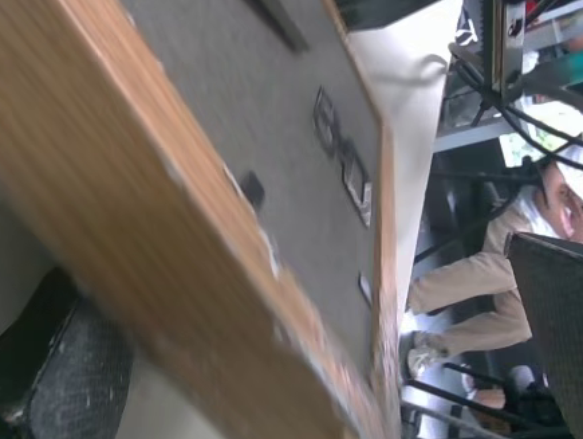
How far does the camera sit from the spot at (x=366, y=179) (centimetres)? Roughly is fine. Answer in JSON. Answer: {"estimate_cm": 16}
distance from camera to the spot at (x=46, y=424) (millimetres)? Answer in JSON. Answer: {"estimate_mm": 59}
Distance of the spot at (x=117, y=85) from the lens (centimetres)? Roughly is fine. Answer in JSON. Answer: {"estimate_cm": 5}
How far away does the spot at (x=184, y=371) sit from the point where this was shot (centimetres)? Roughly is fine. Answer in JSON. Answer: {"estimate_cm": 7}
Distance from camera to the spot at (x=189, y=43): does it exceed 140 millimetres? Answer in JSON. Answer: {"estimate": false}
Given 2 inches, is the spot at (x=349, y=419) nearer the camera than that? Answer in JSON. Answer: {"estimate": false}
